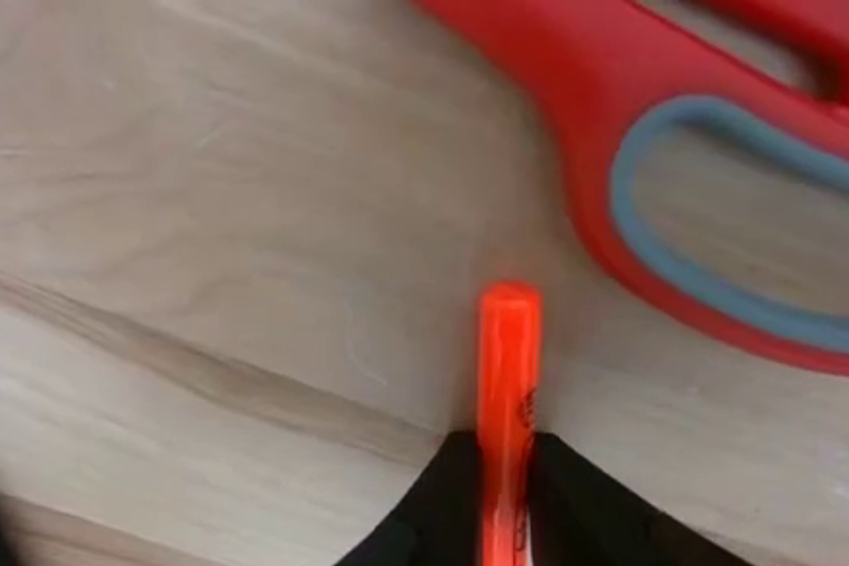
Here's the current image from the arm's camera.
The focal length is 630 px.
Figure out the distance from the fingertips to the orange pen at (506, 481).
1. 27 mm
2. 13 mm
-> 2.
